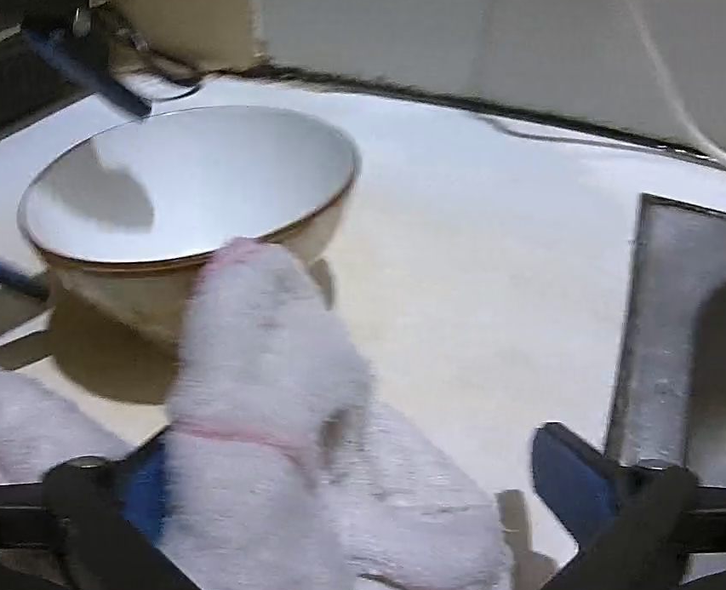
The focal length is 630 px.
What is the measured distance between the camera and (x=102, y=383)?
0.22 metres

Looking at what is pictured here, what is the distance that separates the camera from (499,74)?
16.34 inches

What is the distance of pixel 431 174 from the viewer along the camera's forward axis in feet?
1.16

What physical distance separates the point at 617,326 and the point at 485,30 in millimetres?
248

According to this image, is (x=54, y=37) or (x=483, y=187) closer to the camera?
(x=54, y=37)

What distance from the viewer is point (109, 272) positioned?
0.528 feet

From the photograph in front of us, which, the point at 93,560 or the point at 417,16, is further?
the point at 417,16

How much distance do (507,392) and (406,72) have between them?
0.30 meters

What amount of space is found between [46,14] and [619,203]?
294mm

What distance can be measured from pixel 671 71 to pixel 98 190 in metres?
0.35

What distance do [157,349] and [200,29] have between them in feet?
1.17

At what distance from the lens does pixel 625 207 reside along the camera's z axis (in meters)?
0.33

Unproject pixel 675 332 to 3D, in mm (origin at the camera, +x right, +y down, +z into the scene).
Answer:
(131, 16, 244)

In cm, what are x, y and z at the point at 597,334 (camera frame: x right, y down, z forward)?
(9.4, 1.6, 24.3)

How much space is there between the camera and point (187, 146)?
0.24m

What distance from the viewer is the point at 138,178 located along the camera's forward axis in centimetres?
23.8

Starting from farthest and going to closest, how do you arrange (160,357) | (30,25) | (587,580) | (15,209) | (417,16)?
(417,16), (15,209), (160,357), (30,25), (587,580)

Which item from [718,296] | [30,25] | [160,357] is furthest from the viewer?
[718,296]

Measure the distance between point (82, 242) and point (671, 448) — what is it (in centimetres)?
22.2

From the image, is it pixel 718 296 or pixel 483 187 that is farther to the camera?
pixel 483 187

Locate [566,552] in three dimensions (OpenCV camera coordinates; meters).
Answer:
(0.058, 0.074, 0.165)

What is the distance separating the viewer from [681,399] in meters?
0.21

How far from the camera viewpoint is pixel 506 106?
1.401 ft
